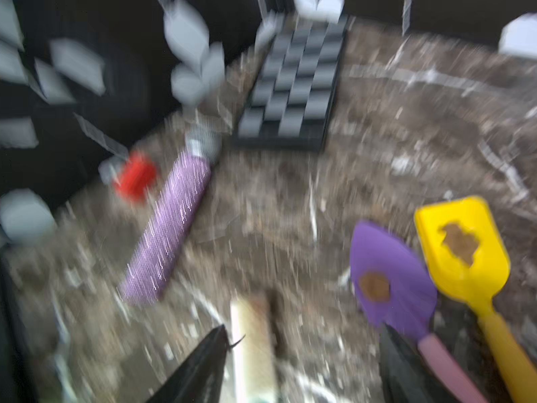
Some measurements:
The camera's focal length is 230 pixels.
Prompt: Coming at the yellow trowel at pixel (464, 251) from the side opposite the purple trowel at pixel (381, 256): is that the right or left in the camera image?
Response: right

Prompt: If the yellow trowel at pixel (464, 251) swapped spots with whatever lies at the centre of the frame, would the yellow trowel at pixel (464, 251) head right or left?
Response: left

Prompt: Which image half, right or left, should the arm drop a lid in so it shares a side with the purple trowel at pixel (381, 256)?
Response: right

